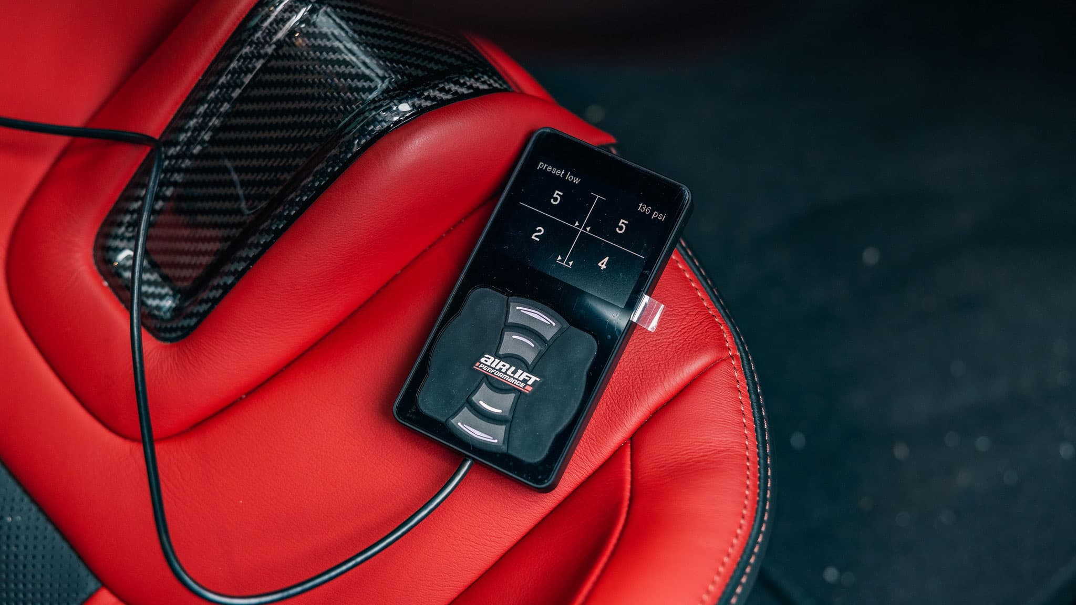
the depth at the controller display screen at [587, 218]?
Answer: about 36.3 cm
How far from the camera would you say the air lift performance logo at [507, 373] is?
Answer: about 35.2 cm
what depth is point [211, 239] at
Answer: about 36.4 cm
